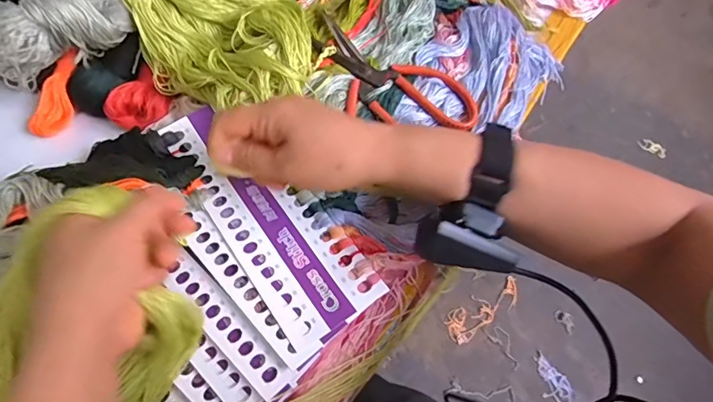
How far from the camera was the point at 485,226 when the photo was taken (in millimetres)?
317

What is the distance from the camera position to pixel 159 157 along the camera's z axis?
1.346 feet

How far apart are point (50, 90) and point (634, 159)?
1.415m

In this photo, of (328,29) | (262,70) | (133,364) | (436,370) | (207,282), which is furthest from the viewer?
(436,370)

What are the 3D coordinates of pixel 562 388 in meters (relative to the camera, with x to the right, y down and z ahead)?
(0.453, 0.412, 1.015)

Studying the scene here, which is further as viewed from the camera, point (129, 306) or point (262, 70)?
point (262, 70)

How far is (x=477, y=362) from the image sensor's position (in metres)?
1.027

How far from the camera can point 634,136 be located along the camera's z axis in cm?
132.5

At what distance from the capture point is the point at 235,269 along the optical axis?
370 mm

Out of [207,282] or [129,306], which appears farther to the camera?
[207,282]

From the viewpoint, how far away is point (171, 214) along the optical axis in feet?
1.148

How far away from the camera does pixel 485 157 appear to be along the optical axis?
0.320 meters

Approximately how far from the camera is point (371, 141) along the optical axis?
31.7cm

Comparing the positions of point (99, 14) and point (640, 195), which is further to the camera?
point (99, 14)

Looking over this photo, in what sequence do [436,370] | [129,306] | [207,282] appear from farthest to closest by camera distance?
[436,370], [207,282], [129,306]

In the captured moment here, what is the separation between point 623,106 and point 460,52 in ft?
3.606

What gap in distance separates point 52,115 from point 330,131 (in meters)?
0.332

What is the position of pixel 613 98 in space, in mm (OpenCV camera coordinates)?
(748, -297, 1343)

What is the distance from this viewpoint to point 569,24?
1.918ft

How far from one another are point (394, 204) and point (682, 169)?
128.7 cm

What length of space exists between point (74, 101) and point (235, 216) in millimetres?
245

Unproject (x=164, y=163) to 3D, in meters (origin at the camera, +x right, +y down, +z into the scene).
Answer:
(-0.169, -0.033, 0.407)

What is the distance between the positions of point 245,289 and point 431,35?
323 mm
